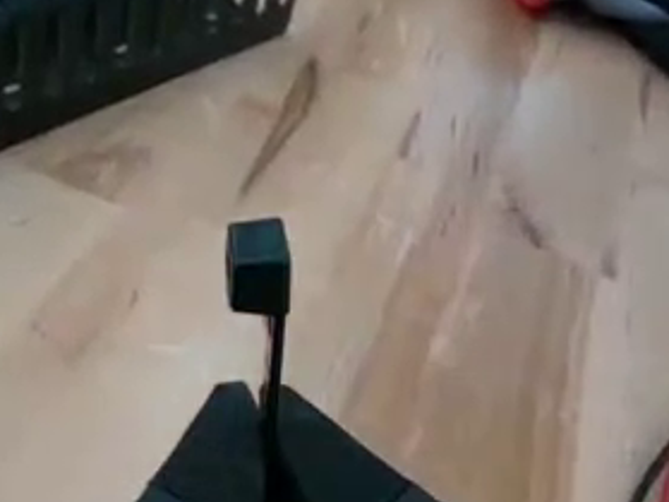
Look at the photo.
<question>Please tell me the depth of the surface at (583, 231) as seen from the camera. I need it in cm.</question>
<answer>The camera sees the surface at (583, 231) at a depth of 26.2 centimeters.</answer>
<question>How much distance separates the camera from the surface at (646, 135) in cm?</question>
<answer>From the viewpoint of this photo, the surface at (646, 135) is 32.3 centimeters away.</answer>
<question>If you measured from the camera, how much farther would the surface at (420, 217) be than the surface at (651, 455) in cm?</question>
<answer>The surface at (420, 217) sits deeper in the scene than the surface at (651, 455), by 4.5 centimeters.</answer>
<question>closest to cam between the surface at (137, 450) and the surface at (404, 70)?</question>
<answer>Between the surface at (137, 450) and the surface at (404, 70), the one more in the foreground is the surface at (137, 450).</answer>
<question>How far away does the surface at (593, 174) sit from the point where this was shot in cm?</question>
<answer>The range from the camera to the surface at (593, 174) is 29.1 centimeters.</answer>
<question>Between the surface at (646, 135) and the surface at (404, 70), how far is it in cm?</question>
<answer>The segment joining the surface at (404, 70) and the surface at (646, 135) has a length of 9.5 centimeters.</answer>
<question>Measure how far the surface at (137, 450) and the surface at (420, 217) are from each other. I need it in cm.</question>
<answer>As the crow flies, the surface at (137, 450) to the surface at (420, 217) is 12.1 centimeters.</answer>
